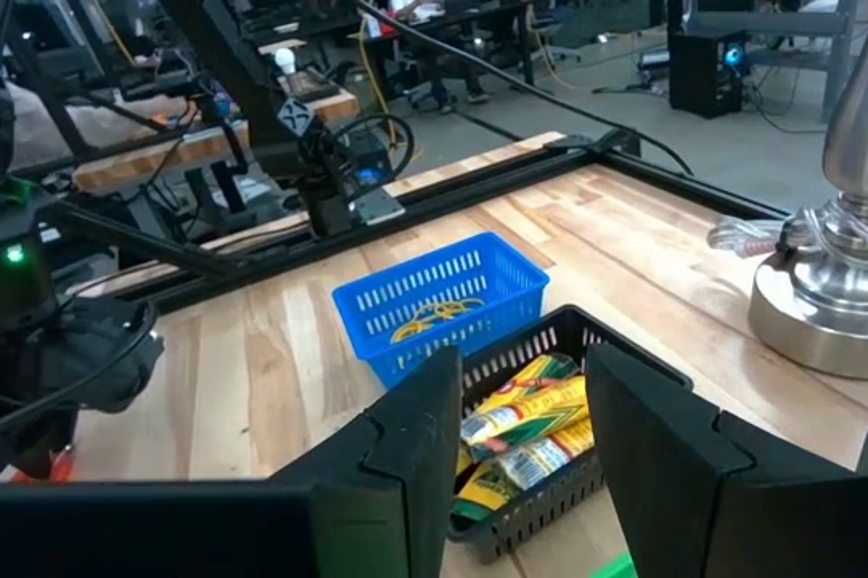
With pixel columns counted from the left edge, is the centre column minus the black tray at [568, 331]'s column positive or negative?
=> negative
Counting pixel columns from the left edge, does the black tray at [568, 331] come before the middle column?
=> no
